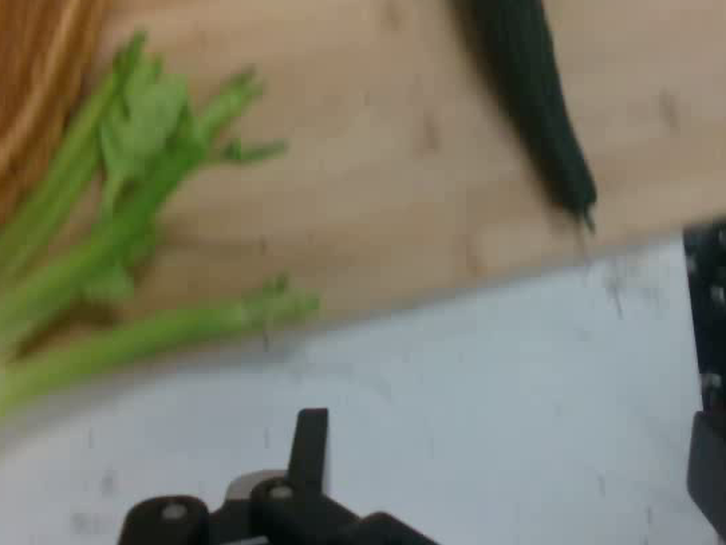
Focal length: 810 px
In camera coordinates, the surface at (75, 192) has a depth of 38.8 cm.
The real-world distance between the surface at (299, 281) and the surface at (255, 376) is approximately 5.1 cm.
In camera coordinates, the surface at (90, 445) has a depth of 38.8 cm.
The scene depth at the surface at (299, 281) is 39.2 cm.
Judging by eye, the surface at (344, 22) is 41.8 cm from the camera.
From the viewpoint of this photo, the surface at (255, 376) is 39.4 cm away.
Seen from the camera, the surface at (46, 540) lies at a depth of 37.8 cm.
The image puts the surface at (702, 71) at a depth of 41.7 cm.
